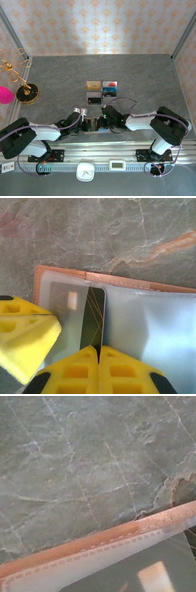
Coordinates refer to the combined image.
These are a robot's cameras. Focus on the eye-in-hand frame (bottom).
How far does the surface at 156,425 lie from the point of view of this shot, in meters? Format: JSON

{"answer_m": 0.122}

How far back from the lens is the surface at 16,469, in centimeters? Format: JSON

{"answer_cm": 9.9}

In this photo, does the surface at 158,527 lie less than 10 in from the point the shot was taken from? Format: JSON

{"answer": true}

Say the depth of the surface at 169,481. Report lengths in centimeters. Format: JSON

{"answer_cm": 11.8}

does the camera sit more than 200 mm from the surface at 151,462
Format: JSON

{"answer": false}

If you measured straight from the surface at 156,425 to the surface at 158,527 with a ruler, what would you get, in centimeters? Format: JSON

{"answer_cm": 3.6}

